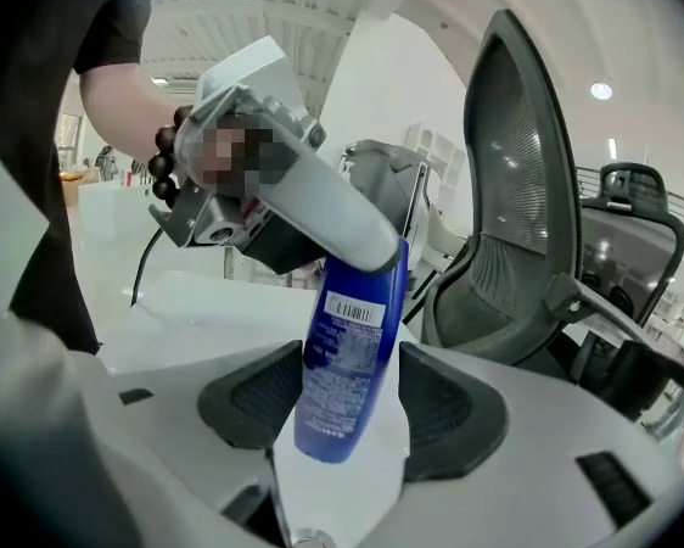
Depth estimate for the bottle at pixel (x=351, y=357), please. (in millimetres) 82 mm
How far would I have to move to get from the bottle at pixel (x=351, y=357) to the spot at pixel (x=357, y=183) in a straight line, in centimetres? 122.0 cm
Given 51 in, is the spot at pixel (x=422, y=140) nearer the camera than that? no
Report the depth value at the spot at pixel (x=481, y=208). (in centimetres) 42.8 cm
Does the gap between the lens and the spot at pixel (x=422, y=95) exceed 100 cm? yes
